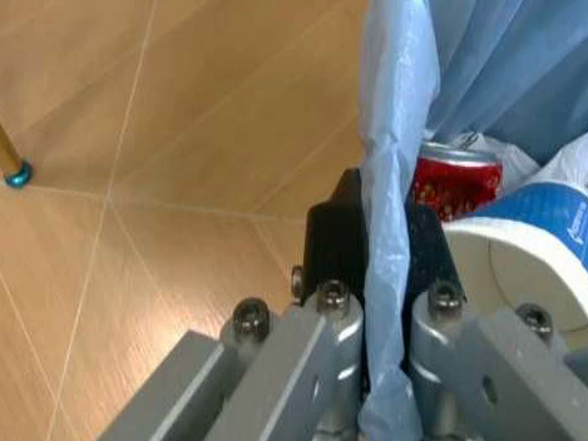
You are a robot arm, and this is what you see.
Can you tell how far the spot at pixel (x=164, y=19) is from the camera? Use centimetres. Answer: 66.2 centimetres
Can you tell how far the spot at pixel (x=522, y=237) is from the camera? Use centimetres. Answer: 10.1 centimetres
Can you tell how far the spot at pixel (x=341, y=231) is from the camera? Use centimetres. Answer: 10.7 centimetres
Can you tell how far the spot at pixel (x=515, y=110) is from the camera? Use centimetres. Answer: 18.6 centimetres
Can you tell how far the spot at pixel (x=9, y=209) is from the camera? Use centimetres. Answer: 57.6 centimetres
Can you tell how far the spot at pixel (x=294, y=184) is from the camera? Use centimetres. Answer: 58.8 centimetres
